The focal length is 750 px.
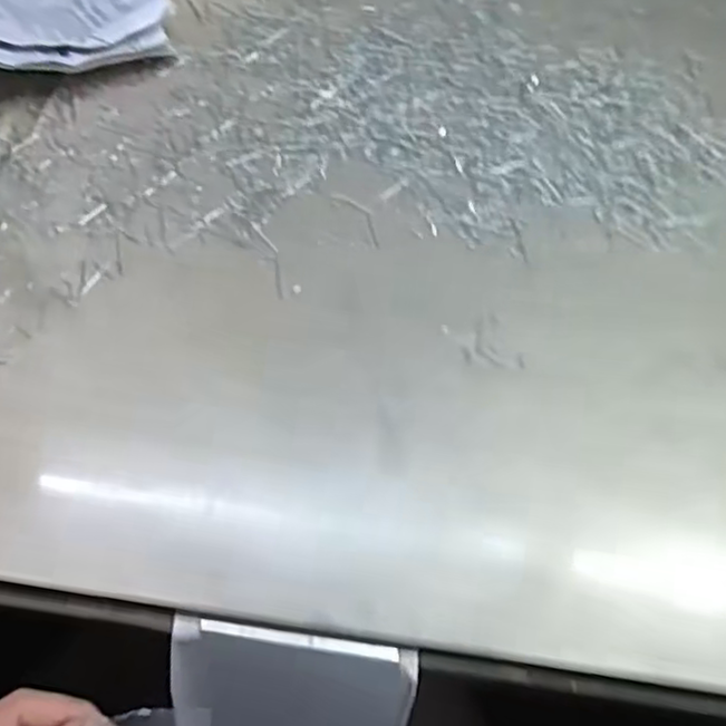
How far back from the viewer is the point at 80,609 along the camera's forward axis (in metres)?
0.359

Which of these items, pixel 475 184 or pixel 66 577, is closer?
pixel 66 577

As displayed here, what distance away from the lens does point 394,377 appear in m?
0.433

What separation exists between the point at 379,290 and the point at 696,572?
0.744 ft

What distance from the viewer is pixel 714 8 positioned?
642 mm

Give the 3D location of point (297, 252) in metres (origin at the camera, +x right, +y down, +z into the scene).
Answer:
(-0.042, -0.069, 0.471)

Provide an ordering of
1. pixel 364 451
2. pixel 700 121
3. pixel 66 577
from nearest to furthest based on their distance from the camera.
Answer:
1. pixel 66 577
2. pixel 364 451
3. pixel 700 121

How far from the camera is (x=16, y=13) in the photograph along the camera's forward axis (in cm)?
54.4

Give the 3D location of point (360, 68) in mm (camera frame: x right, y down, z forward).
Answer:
(-3, -224, 574)

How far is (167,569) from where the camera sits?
36.4 cm

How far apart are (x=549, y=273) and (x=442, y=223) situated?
7.6cm

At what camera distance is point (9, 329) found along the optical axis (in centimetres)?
42.7

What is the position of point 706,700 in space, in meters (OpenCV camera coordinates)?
(0.160, 0.158, 0.366)

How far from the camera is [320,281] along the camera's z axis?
46.2cm

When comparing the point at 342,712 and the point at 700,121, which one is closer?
the point at 342,712

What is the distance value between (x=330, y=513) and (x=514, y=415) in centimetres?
11.8

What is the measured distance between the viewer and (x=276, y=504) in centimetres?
38.5

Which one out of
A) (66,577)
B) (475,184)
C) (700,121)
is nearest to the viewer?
(66,577)

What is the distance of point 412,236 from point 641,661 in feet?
0.892

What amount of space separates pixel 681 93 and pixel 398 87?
21.5 centimetres

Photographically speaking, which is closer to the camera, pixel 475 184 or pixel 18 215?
pixel 18 215

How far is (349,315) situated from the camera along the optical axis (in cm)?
45.2

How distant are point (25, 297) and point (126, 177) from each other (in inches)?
4.46
